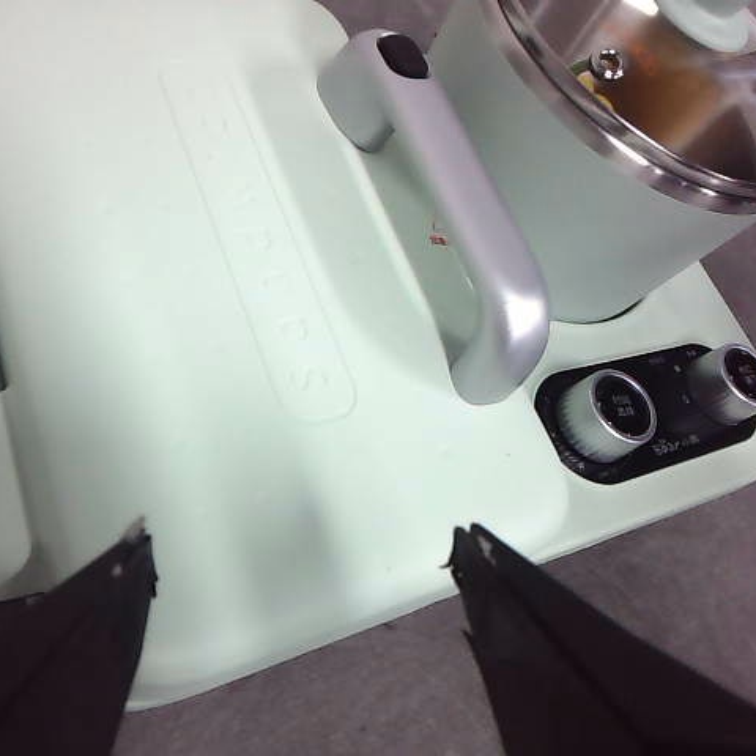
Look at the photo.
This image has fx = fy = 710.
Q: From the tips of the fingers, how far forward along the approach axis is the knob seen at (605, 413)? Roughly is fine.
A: 15 cm.
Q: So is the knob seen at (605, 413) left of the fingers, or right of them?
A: Right.
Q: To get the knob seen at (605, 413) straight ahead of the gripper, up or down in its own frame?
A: Down.
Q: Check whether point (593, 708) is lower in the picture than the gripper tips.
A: Yes.
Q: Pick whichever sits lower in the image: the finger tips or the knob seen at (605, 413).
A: The finger tips.
